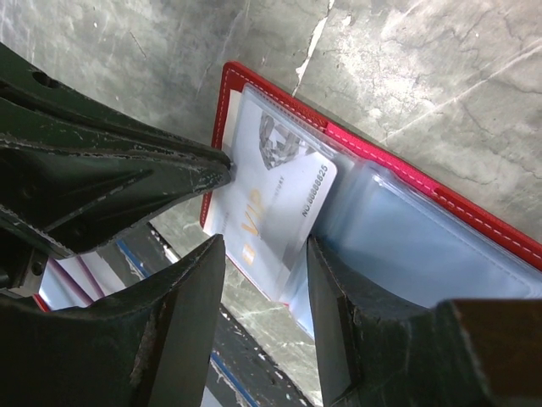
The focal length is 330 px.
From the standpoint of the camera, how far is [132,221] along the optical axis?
156mm

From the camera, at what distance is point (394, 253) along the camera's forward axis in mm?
120

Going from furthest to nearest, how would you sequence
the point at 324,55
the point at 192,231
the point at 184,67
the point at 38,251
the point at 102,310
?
the point at 192,231 > the point at 184,67 > the point at 38,251 > the point at 324,55 > the point at 102,310

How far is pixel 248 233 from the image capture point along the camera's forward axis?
170 mm

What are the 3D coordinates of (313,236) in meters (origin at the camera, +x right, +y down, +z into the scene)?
(0.016, 0.015, 0.142)

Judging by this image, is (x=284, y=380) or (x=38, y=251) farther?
(x=284, y=380)

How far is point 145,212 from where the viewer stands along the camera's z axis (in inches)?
6.14

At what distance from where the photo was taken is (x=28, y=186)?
0.13 meters

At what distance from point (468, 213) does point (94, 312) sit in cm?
10.6

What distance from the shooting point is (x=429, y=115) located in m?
0.10

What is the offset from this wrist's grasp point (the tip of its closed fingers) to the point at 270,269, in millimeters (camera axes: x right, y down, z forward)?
(2, 15, 17)

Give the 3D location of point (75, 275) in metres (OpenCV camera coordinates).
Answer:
(-0.293, 0.108, 0.480)

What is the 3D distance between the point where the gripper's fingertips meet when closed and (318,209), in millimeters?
31

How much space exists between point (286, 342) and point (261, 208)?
3.78 inches

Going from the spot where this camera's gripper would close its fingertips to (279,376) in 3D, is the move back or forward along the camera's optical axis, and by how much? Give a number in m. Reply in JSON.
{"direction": "forward", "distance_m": 0.073}

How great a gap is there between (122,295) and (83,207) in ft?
0.24

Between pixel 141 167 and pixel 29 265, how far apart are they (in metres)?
0.06

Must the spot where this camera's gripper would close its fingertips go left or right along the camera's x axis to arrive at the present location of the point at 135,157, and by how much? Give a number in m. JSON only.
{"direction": "left", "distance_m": 0.051}

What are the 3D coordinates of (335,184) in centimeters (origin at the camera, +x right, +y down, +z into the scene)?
(2.2, -0.7, 12.8)

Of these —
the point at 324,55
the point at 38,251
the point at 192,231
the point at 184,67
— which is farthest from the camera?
the point at 192,231

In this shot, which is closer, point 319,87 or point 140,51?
point 319,87

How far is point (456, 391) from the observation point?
32mm

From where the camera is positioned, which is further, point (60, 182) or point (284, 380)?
point (284, 380)

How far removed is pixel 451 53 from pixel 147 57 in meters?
0.16

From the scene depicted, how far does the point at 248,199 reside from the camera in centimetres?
16.1

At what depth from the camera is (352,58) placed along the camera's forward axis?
0.11 meters
